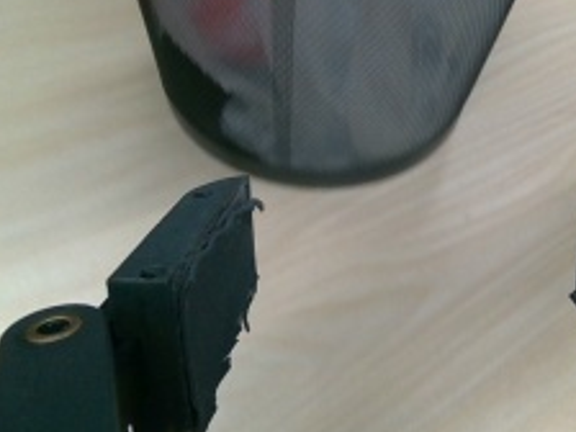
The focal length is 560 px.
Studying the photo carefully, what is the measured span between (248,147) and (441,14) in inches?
4.74

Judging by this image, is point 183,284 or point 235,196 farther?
point 235,196

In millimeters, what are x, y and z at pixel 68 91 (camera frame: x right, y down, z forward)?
(-126, -73, 345)

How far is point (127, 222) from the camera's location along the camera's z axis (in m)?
0.292

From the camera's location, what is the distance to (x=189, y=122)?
0.313m

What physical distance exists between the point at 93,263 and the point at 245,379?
92 millimetres

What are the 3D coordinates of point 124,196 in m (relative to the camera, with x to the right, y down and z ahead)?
(-0.082, -0.010, 0.301)

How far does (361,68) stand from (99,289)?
0.156 m

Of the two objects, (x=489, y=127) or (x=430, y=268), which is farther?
(x=489, y=127)

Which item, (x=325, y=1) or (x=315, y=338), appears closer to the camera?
(x=325, y=1)

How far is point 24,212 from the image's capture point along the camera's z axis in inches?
11.62

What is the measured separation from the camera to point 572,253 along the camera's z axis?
0.933 feet

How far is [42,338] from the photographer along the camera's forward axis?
7.1 centimetres

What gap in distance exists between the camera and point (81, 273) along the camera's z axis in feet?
0.907

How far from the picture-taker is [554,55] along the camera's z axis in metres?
0.380

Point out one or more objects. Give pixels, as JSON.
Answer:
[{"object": "black mesh wastebasket", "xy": [330, 75]}]

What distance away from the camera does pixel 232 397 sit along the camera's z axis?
245 millimetres

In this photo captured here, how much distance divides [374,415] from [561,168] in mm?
190
